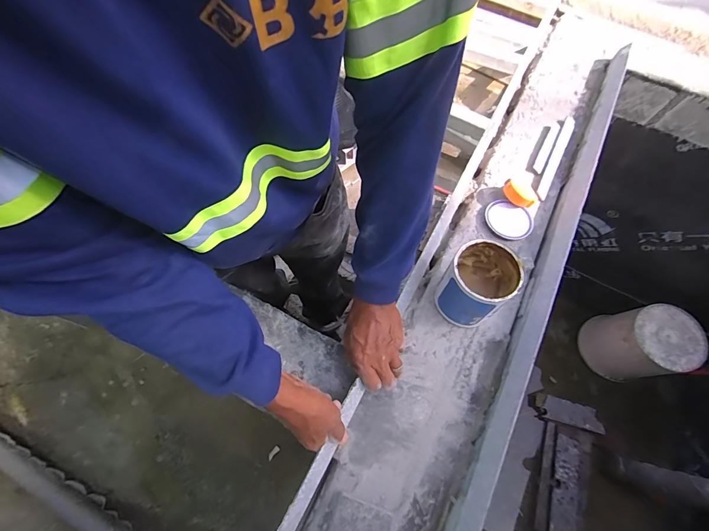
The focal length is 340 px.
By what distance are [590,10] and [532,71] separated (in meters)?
0.326

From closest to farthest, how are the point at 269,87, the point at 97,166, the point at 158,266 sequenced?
the point at 97,166, the point at 269,87, the point at 158,266

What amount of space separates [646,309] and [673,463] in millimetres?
722

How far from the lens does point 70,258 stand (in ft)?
0.806

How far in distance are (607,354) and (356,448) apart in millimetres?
1557

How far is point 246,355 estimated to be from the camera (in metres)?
0.355

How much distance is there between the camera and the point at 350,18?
0.227m

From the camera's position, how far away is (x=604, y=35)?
94.3 cm

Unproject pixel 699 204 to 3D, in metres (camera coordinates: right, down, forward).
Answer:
(1.115, -0.198, 1.099)

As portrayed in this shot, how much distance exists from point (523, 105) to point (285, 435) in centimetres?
148.2

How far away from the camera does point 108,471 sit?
1.369m

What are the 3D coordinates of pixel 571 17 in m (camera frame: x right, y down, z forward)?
(0.632, -0.723, 0.989)

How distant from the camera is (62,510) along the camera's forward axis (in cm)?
126.7

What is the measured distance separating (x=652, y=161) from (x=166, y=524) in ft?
6.963

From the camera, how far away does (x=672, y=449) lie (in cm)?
155.4

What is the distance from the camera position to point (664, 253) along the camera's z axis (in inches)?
52.36

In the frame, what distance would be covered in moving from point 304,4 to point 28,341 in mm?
2135

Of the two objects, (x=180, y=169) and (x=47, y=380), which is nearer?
(x=180, y=169)

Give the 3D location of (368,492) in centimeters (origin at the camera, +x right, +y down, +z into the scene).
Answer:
(1.9, 31.9, 47.7)

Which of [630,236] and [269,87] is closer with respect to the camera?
[269,87]

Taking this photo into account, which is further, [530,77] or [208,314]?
[530,77]

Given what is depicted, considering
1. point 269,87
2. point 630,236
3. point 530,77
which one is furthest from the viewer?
point 630,236

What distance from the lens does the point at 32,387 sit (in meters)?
1.539
